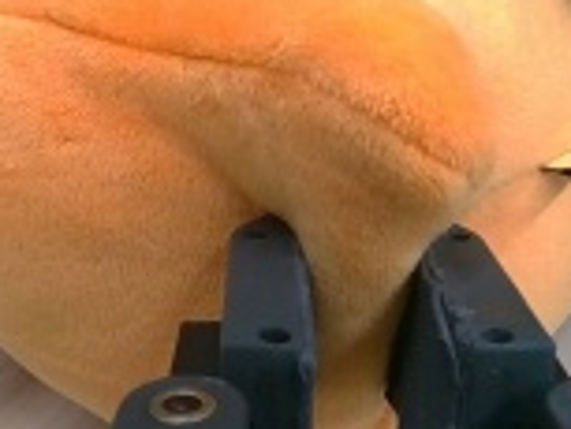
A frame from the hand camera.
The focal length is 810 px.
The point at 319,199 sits 9 centimeters from the camera.
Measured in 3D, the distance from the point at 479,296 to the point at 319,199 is 2 centimeters.
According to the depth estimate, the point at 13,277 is 11 centimeters from the camera.
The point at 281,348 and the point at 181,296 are 3 centimeters apart.
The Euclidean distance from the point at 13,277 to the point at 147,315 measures 2 centimeters.
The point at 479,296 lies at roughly 8 centimeters from the camera.
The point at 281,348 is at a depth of 7 centimeters.
